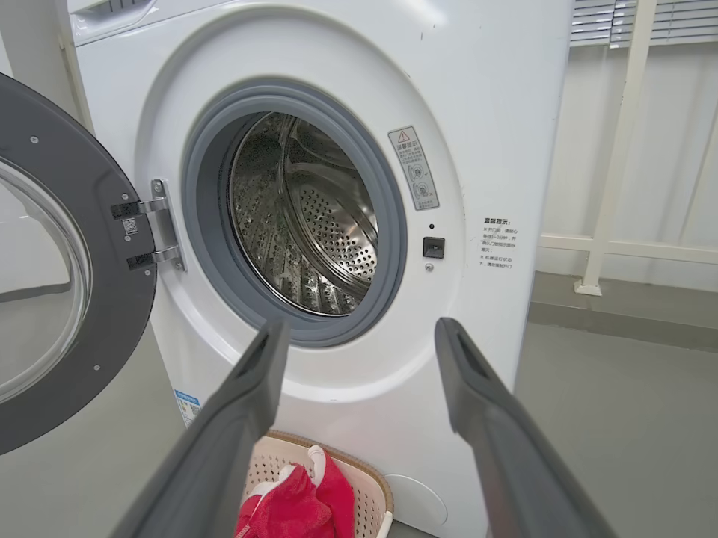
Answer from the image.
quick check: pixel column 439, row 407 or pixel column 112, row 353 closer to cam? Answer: Pixel column 439, row 407
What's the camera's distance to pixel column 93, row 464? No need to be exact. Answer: About 27 inches
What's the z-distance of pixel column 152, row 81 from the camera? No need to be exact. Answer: About 18 inches
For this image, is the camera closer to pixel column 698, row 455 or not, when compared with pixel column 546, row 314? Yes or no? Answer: Yes
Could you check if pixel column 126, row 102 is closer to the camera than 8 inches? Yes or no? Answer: No
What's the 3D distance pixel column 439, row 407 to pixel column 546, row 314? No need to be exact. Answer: About 34 inches
